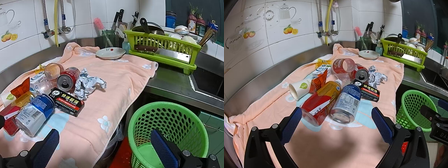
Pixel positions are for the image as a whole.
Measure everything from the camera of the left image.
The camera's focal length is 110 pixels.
How broad is the black box at column 67, row 101, in centimetres? Use a full sentence. The width across the black box at column 67, row 101 works out to 4.8 cm.
Tell me the distance between the green wastebasket at column 168, row 134 and the white plate at column 110, row 53. Report lengths in centimetres. Use a full sentence. Taking depth into account, the green wastebasket at column 168, row 134 and the white plate at column 110, row 53 are 57.4 cm apart.
Work out whether the white plate at column 110, row 53 or the red can at column 67, row 78 is the more distant one. Use a full sentence. Between the white plate at column 110, row 53 and the red can at column 67, row 78, the object deeper in the scene is the white plate.
